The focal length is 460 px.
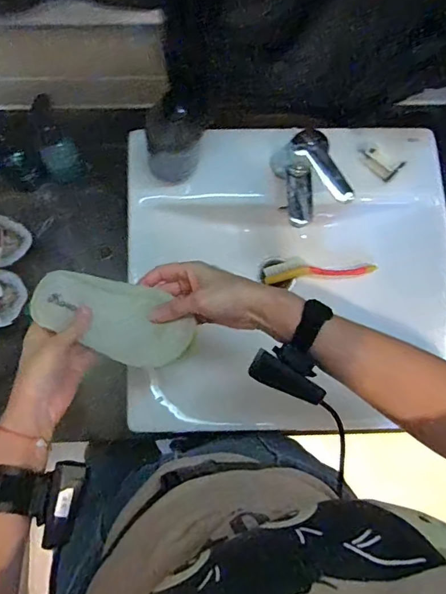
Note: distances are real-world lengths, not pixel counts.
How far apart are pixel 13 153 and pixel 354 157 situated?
1.683 ft

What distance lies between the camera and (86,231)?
2.395ft

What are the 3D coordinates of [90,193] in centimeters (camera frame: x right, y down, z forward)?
(-22.2, -17.4, 72.2)

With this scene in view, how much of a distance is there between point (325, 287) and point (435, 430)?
1.080 feet

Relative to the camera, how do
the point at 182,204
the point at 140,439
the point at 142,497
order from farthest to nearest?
the point at 182,204
the point at 140,439
the point at 142,497

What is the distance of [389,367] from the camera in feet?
1.432

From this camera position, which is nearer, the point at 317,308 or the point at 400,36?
the point at 317,308

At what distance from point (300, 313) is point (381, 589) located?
0.259 m

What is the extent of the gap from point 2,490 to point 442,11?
0.699 meters

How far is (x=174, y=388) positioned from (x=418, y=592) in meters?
0.420

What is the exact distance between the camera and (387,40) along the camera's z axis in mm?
616

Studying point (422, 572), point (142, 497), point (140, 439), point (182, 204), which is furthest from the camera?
point (182, 204)

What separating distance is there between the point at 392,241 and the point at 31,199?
1.830 ft

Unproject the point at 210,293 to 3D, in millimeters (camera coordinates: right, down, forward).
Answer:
(-15, -6, 460)

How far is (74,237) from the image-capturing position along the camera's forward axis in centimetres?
72.7

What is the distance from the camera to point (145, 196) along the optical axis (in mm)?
621

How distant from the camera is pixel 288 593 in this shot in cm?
23.7

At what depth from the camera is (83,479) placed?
1.372ft

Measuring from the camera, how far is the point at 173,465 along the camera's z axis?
46.8 centimetres

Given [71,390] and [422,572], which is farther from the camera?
[71,390]

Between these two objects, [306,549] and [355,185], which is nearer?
[306,549]

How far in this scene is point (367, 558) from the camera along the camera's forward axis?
0.245 meters

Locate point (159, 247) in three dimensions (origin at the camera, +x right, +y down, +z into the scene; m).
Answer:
(-0.093, -0.073, 0.642)
